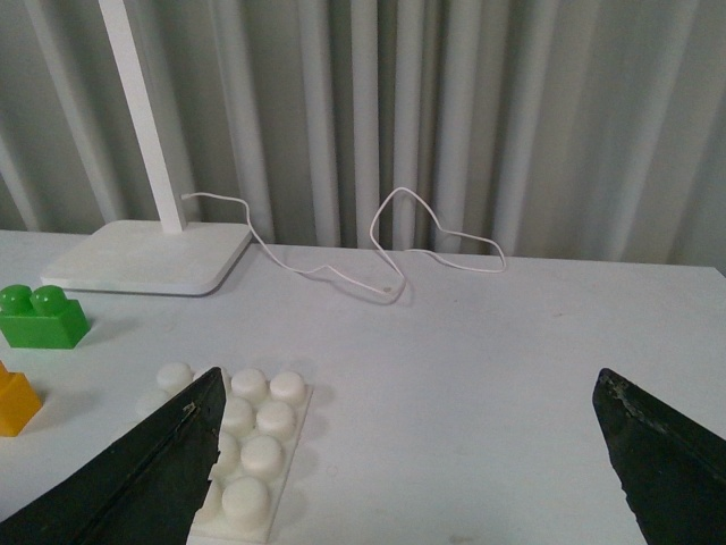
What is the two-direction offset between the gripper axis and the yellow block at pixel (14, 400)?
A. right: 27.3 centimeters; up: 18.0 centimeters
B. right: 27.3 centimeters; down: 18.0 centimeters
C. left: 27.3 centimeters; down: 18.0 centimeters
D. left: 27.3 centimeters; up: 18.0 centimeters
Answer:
C
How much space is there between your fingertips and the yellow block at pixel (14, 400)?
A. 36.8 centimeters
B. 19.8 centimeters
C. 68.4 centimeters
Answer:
A
